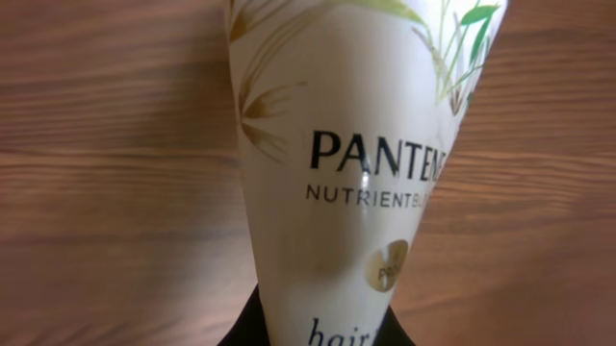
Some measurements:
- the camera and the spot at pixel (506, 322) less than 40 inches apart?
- yes
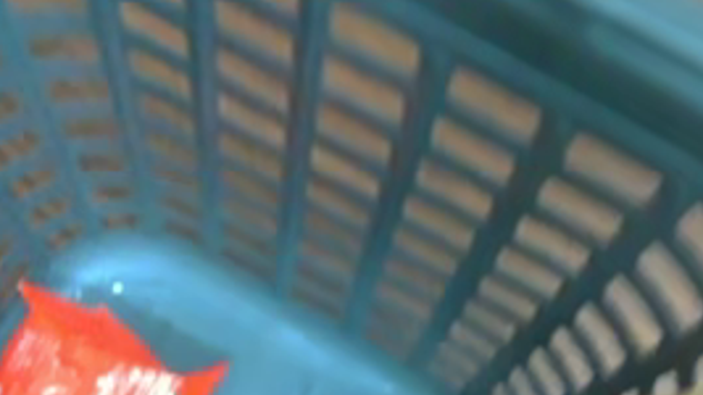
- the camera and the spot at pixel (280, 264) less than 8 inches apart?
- no
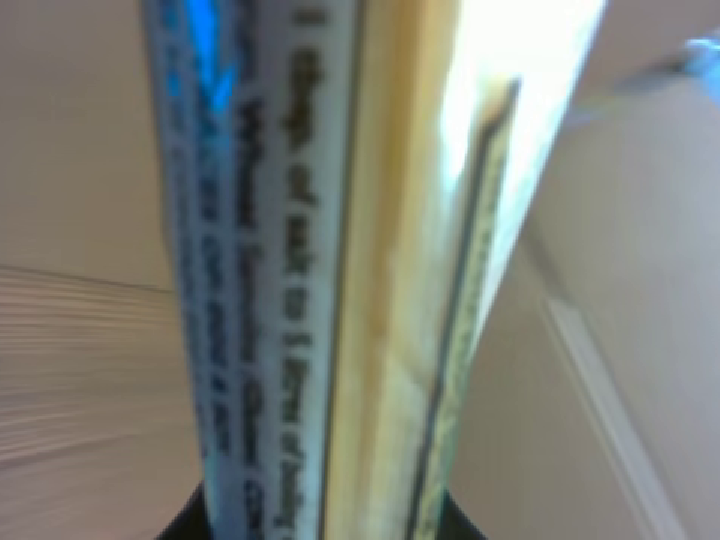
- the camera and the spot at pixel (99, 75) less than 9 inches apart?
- no
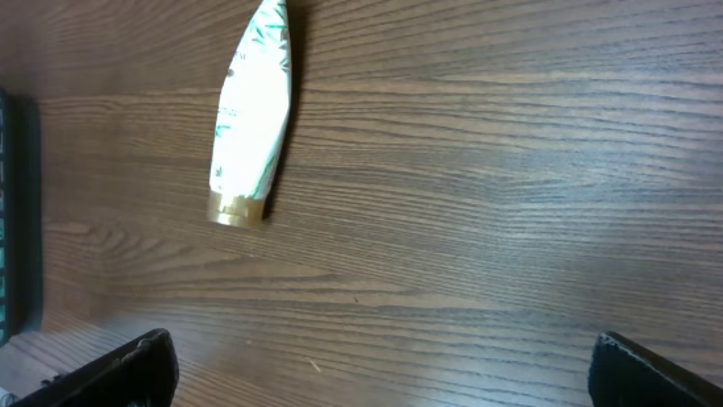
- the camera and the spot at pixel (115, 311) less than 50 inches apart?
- yes
